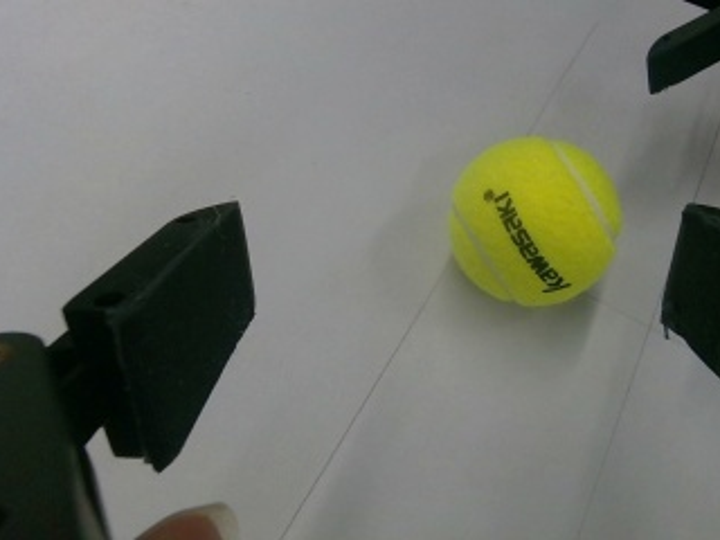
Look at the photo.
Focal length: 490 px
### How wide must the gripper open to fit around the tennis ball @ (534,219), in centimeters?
About 6.3 centimeters, judging by the image.

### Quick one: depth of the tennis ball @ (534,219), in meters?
I'd estimate 0.166 meters.

